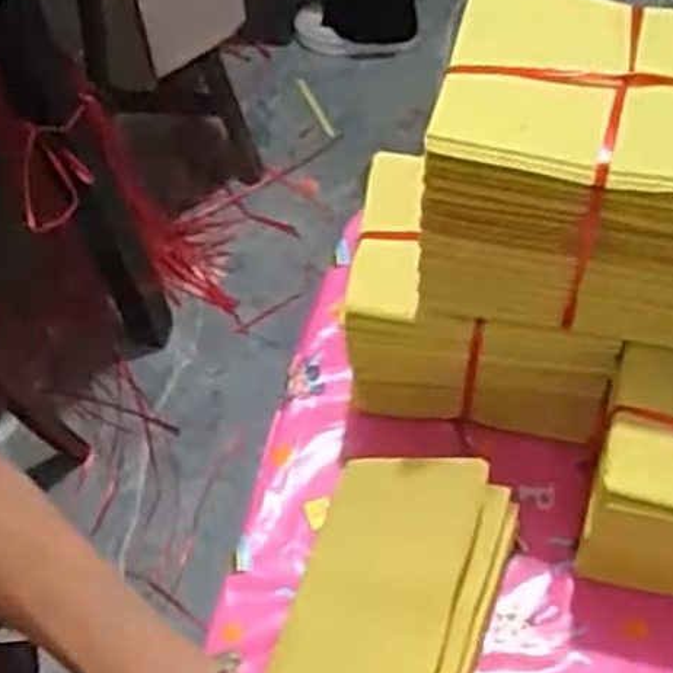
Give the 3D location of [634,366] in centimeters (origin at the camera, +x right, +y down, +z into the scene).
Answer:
(16.7, 1.7, 53.8)

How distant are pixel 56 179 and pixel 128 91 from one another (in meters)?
0.487

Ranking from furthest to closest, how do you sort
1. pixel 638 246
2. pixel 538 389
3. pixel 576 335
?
pixel 538 389 > pixel 576 335 > pixel 638 246

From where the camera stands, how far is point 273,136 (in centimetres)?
188.5

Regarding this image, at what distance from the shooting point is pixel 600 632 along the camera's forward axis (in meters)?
0.587

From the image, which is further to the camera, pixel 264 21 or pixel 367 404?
pixel 264 21

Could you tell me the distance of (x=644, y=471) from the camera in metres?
0.502

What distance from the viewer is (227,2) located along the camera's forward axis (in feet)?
4.789

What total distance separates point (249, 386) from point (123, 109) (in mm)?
558

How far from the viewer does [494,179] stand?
45.4 centimetres

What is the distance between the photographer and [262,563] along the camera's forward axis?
0.625 m

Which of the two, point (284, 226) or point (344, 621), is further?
point (284, 226)

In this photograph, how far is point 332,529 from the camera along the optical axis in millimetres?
607

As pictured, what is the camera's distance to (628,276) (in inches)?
19.20

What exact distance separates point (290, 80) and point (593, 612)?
147.4 cm

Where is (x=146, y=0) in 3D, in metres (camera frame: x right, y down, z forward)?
(-0.262, -0.460, 1.416)

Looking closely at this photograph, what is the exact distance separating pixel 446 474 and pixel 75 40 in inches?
45.81

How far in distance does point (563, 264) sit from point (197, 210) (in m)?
1.292

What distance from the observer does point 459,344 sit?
0.574 meters

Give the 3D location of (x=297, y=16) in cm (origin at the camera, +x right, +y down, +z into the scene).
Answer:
(-7.0, -58.6, 187.9)

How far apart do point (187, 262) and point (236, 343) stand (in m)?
0.173

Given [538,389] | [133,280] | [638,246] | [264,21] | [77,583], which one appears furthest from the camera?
[264,21]

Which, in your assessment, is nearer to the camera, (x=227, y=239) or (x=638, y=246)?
(x=638, y=246)
